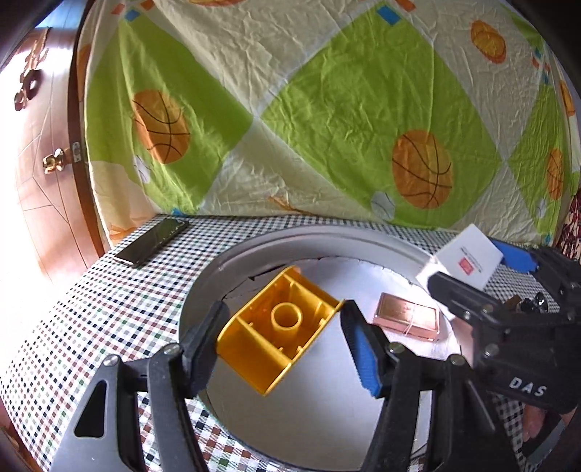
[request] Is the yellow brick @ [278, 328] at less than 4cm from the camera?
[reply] No.
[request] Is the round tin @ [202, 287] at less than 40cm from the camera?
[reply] Yes.
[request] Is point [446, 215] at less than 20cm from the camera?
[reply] No.
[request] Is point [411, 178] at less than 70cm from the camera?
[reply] Yes.
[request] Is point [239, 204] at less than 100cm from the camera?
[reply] Yes.
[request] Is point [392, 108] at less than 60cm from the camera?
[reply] Yes.
